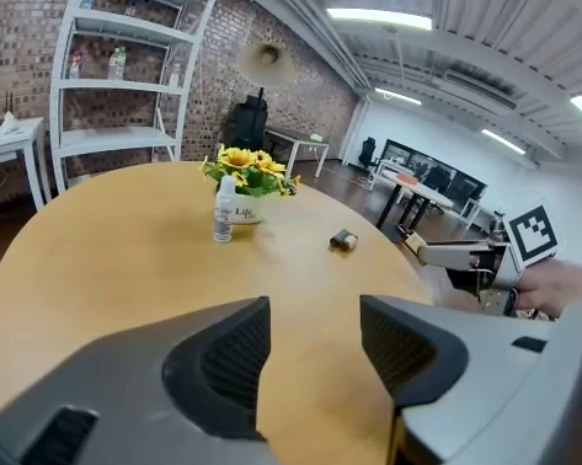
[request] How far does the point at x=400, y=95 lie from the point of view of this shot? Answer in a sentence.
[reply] The depth is 3177 millimetres.
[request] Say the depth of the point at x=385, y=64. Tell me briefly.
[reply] About 2647 millimetres from the camera.
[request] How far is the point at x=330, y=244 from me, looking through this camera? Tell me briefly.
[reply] About 494 millimetres.
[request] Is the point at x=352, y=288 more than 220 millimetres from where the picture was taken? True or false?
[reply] True.
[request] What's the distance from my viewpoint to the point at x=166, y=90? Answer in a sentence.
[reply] The camera is 1030 millimetres from the point at x=166, y=90.
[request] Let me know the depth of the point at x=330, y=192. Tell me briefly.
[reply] About 3131 millimetres from the camera.
